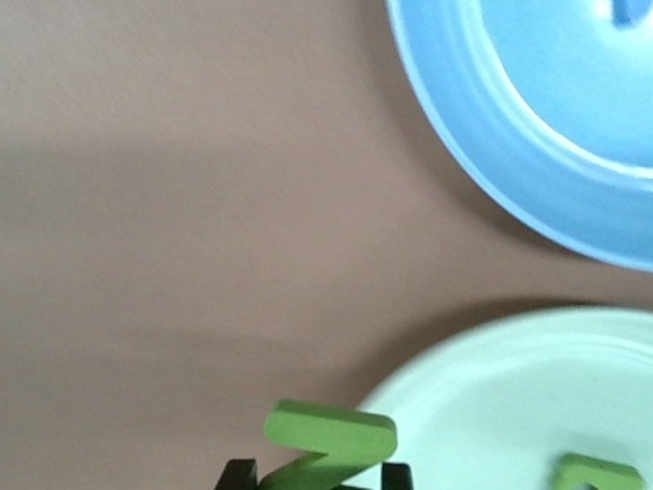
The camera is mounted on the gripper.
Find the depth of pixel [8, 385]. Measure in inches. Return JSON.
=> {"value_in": 10.1}
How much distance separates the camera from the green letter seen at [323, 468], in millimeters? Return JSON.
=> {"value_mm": 148}
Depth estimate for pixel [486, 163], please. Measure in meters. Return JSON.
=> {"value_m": 0.196}
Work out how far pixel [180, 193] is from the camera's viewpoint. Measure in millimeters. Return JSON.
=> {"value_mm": 232}
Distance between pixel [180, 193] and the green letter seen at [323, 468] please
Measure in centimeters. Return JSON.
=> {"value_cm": 12.2}
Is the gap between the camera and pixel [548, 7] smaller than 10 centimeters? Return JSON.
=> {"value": false}
